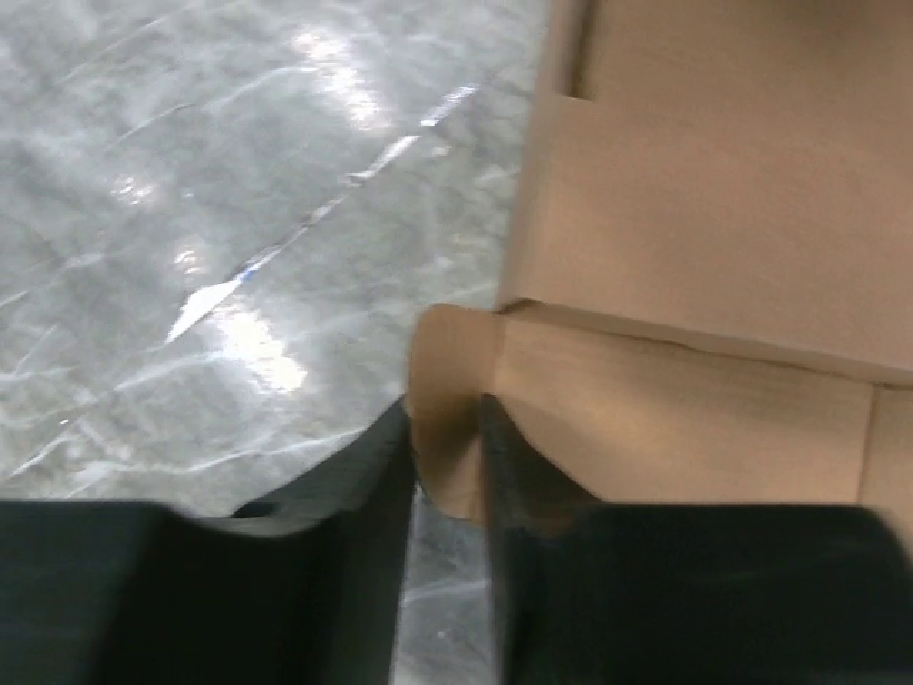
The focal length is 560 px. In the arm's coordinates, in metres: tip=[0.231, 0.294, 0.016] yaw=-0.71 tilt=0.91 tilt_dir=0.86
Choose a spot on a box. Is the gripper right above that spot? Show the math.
Box: pixel (645, 293)
Spot straight below the gripper: (447, 409)
Error right in the image ≈ 0.036 m
Error up in the image ≈ 0.024 m
Image right, in the arm's axes = (cos(yaw), sin(yaw)) = (cos(-0.71), sin(-0.71)) = (0.758, -0.652)
Image up, in the arm's axes = (-sin(yaw), cos(yaw)) = (0.652, 0.758)
Move = error right × image right + error up × image up = 0.036 × (0.758, -0.652) + 0.024 × (0.652, 0.758) = (0.043, -0.005) m
Goal = tip + move = (0.231, 0.294) + (0.043, -0.005) = (0.274, 0.289) m
Distance to move = √(0.043² + (-0.005)²) = 0.043 m
Lined up (within 0.02 m)? 0.043 ≥ 0.02, so no
